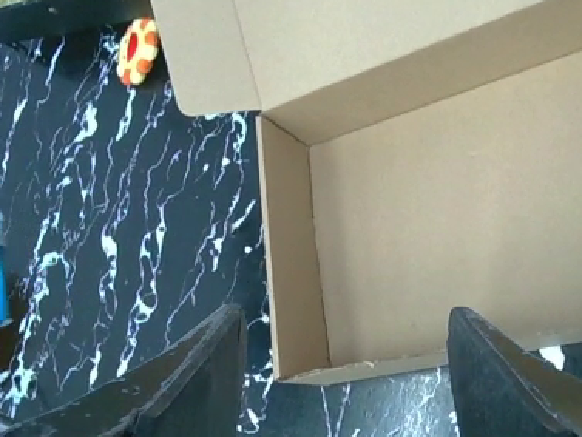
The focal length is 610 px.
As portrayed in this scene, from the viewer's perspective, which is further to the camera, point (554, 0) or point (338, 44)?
point (338, 44)

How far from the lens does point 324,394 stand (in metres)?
0.407

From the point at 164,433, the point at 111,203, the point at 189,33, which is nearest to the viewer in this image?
the point at 164,433

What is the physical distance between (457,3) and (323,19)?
8.8 centimetres

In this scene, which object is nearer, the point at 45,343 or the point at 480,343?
the point at 480,343

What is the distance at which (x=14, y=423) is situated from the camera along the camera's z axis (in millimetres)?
573

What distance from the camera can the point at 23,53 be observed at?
28.52 inches

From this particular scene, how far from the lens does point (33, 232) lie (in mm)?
629

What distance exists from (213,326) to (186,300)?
374 millimetres

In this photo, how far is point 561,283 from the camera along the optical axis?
33.8 centimetres

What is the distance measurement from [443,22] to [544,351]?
20.1cm

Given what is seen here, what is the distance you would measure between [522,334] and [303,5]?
0.819ft

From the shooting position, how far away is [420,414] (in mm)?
366

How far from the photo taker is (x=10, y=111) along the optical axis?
709 mm

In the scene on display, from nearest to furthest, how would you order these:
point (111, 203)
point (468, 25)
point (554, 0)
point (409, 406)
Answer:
point (554, 0)
point (468, 25)
point (409, 406)
point (111, 203)

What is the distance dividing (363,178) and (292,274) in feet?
0.292

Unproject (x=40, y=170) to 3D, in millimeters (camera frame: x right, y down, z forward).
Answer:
(-255, -48, 648)

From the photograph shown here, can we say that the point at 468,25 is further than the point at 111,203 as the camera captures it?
No

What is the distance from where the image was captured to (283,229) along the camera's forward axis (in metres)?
0.404

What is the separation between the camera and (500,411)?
0.306 feet

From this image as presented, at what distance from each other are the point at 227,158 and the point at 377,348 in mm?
210

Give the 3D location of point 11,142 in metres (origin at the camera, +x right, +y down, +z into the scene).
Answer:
(-0.302, -0.082, 0.692)

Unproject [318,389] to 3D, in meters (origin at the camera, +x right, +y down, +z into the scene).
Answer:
(0.019, 0.117, 0.410)
